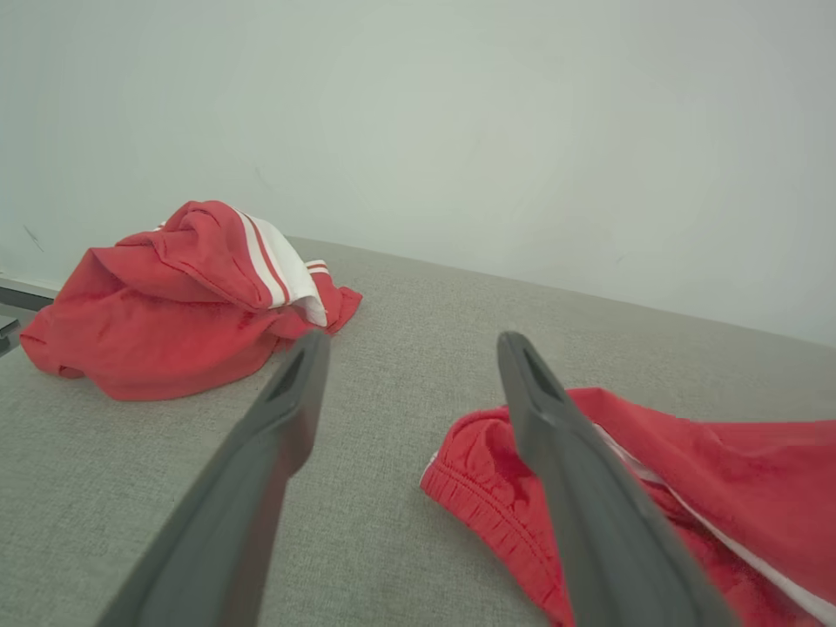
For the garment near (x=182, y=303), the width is 0.098 m.
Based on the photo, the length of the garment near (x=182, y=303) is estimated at 0.177 m.
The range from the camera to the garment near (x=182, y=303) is 0.244 m.
